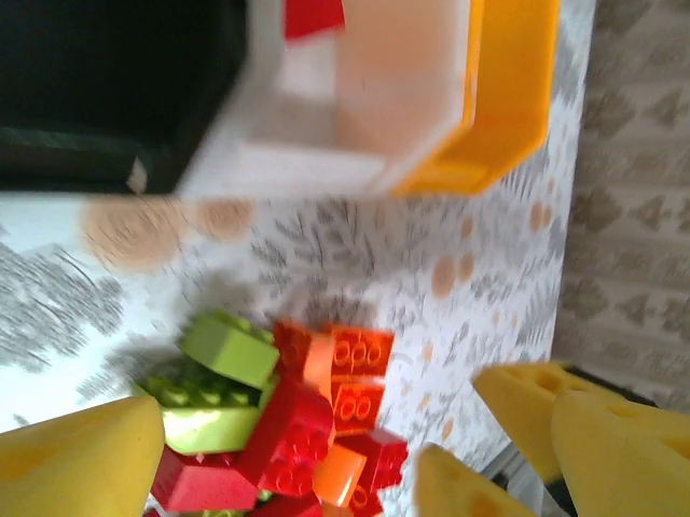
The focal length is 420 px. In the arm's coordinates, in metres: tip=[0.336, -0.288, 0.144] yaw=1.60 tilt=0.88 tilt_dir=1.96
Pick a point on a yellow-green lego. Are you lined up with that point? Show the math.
Yellow-green lego: at (221, 341)
Going straight down, the gripper lands at: (131, 308)
Offset right in the image ≈ 0.025 m
Offset up in the image ≈ -0.016 m
Image right, in the arm's axes = (cos(yaw), sin(yaw)) = (cos(1.60), sin(1.60)) = (-0.029, 1.000)
Image up, in the arm's axes = (-sin(yaw), cos(yaw)) = (-1.000, -0.029)
Move = offset right × image right + offset up × image up = 0.025 × (-0.029, 1.000) + (-0.016) × (-1.000, -0.029) = (0.015, 0.025) m
Target = tip + move = (0.336, -0.288) + (0.015, 0.025) = (0.351, -0.263) m
Length of the move = √(0.015² + 0.025²) = 0.029 m
Lined up (within 0.02 m)? 0.029 ≥ 0.02, so no
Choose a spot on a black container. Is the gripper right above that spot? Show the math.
Black container: at (111, 83)
Going straight down, the gripper lands at: (131, 308)
Offset right in the image ≈ -0.002 m
Offset up in the image ≈ 0.089 m
Image right, in the arm's axes = (cos(yaw), sin(yaw)) = (cos(1.60), sin(1.60)) = (-0.029, 1.000)
Image up, in the arm's axes = (-sin(yaw), cos(yaw)) = (-1.000, -0.029)
Move = offset right × image right + offset up × image up = -0.002 × (-0.029, 1.000) + 0.089 × (-1.000, -0.029) = (-0.089, -0.005) m
Target = tip + move = (0.336, -0.288) + (-0.089, -0.005) = (0.247, -0.293) m
Length of the move = √((-0.089)² + (-0.005)²) = 0.089 m
Lined up (within 0.02 m)? 0.089 ≥ 0.02, so no
